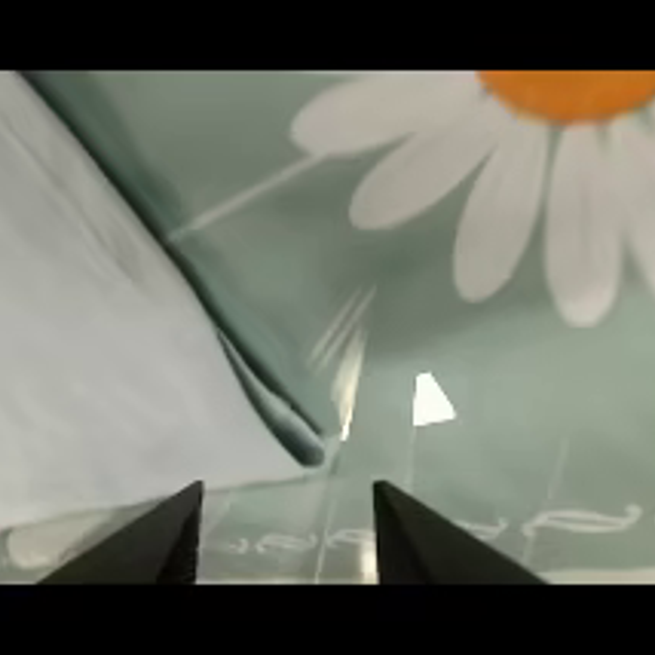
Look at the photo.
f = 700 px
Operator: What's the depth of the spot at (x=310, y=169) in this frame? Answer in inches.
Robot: Approx. 6.8 in
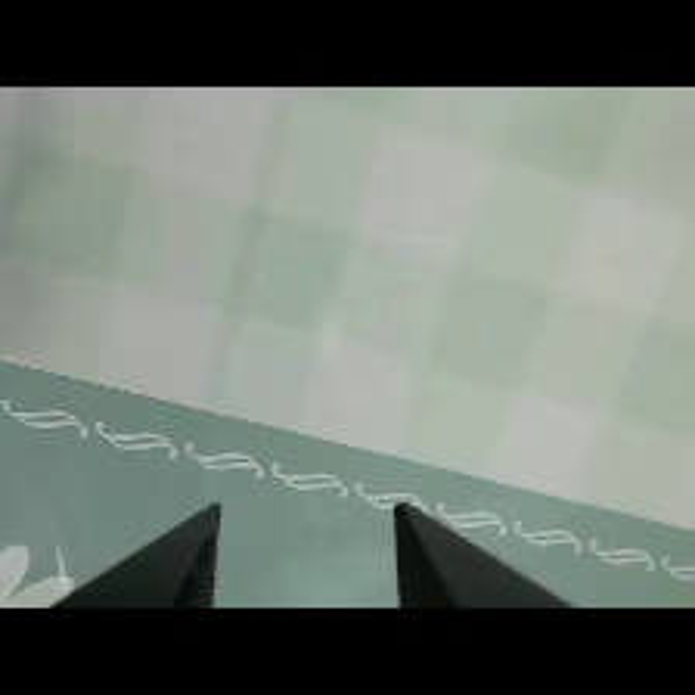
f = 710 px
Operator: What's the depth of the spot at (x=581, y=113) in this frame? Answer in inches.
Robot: Approx. 10.0 in
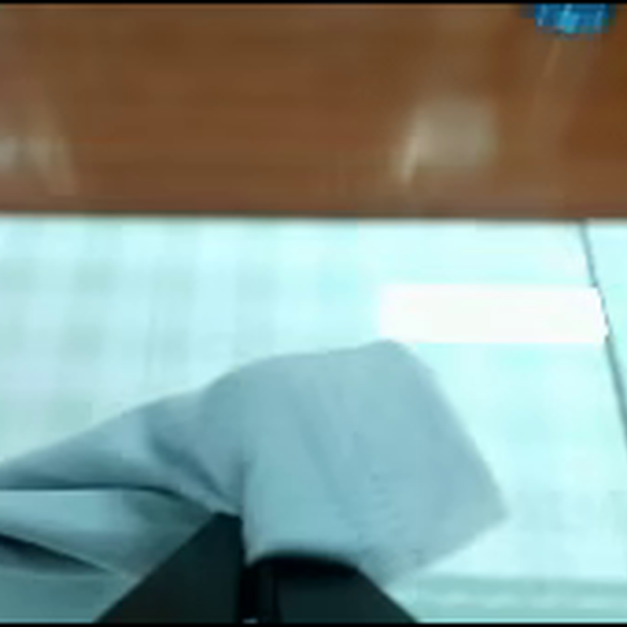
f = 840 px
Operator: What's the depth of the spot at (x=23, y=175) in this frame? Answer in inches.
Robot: Approx. 34.4 in
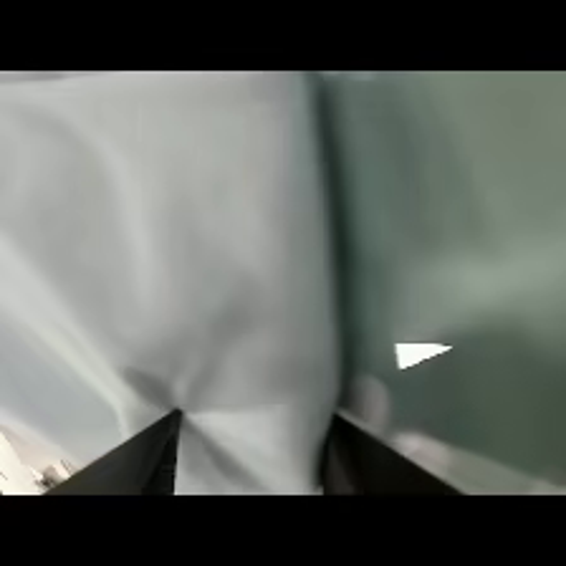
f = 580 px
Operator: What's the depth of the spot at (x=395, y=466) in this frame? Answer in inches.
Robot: Approx. 5.8 in
